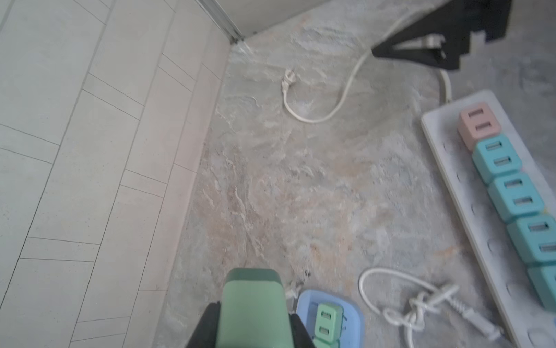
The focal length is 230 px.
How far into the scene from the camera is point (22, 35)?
365mm

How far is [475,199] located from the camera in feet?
1.05

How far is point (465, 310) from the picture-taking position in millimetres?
297

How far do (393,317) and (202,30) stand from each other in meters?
0.81

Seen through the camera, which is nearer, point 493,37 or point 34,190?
point 493,37

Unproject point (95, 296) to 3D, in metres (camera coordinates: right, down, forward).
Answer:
(-0.420, 0.262, 0.464)

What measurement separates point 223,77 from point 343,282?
0.65 m

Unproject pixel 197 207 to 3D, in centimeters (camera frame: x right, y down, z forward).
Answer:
(-23.2, 9.0, 62.1)

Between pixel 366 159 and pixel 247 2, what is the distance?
0.59m

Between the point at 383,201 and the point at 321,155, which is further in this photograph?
the point at 321,155

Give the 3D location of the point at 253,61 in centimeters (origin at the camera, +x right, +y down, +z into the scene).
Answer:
(-7.7, -30.7, 68.6)

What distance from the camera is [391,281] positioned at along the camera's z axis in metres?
0.36

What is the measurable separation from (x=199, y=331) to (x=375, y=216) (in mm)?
374

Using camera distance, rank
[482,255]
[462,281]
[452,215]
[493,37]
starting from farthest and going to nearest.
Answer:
1. [452,215]
2. [462,281]
3. [482,255]
4. [493,37]

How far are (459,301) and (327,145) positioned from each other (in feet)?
0.95

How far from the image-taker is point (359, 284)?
0.37 metres

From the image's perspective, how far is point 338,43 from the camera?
0.55 meters

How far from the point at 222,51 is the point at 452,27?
70.5 centimetres

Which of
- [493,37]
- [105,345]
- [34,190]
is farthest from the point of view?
[105,345]

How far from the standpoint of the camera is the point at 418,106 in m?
0.42

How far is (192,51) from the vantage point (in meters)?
0.68

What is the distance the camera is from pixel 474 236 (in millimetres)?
309

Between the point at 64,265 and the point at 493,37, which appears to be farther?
the point at 64,265
